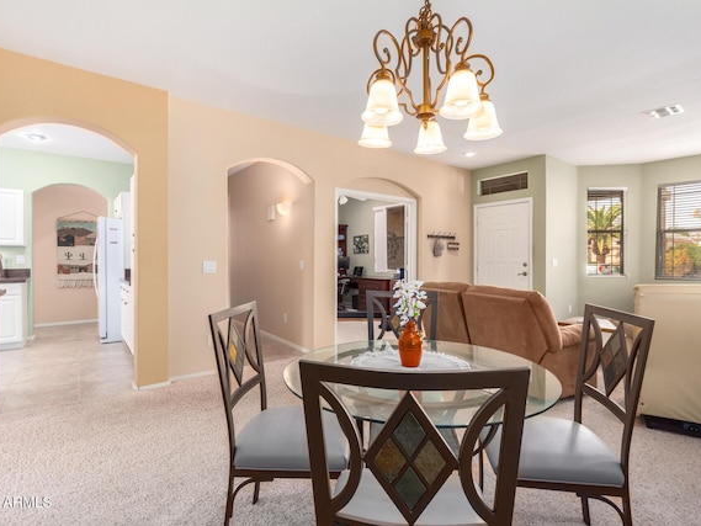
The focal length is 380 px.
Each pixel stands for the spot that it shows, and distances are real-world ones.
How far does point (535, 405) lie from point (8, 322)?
5813 mm

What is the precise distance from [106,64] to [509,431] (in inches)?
143

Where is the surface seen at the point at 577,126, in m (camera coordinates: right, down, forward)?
(2.56, -1.54, 4.23)

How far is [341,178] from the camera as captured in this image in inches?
184

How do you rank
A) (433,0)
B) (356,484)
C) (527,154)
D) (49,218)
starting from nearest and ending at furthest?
(356,484) < (433,0) < (527,154) < (49,218)

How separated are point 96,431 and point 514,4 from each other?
374 centimetres

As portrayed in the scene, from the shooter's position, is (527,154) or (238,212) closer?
(527,154)

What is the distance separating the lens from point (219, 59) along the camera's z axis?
2.88 meters

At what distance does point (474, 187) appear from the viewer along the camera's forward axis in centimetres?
630

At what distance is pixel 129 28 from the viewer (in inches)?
99.5

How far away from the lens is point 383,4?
222cm

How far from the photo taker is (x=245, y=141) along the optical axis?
13.0 ft

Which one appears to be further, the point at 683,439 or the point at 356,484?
the point at 683,439

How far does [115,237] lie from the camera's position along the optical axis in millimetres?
5124

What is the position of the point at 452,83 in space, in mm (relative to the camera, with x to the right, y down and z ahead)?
(470, -824, 1732)

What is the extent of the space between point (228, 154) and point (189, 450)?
271cm

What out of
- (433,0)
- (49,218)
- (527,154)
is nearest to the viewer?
(433,0)

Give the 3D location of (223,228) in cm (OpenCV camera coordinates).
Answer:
(-126, -34, 381)

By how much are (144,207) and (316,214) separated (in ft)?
5.89

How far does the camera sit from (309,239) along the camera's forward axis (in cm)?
450

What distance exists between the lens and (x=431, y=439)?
0.92 metres

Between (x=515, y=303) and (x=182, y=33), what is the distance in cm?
297

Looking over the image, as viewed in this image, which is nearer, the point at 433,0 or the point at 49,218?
the point at 433,0
